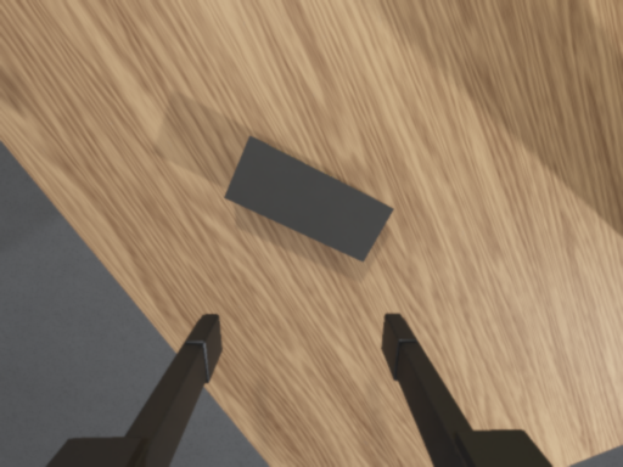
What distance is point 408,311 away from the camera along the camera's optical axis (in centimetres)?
25.9

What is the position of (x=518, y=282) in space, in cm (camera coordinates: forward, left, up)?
(25.5, -19.4, -4.6)

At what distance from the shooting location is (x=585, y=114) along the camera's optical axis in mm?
216

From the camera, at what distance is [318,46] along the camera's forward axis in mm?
196

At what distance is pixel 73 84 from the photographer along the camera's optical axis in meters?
0.20

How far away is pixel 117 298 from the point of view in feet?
3.78

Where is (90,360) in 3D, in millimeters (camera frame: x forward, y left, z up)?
(1228, 996, -573)

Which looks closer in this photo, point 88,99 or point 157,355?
point 88,99

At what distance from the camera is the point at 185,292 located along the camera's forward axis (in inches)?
9.62

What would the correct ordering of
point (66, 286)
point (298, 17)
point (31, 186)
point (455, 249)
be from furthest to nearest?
1. point (66, 286)
2. point (31, 186)
3. point (455, 249)
4. point (298, 17)

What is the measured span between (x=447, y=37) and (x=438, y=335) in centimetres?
25.3

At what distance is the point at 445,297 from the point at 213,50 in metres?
0.28

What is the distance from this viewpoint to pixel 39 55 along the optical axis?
0.626 feet

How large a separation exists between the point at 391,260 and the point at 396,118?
4.66 inches

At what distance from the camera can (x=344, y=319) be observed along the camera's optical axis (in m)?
0.26

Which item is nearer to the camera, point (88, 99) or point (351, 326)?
point (88, 99)

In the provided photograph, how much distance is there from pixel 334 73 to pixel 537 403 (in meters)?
0.39
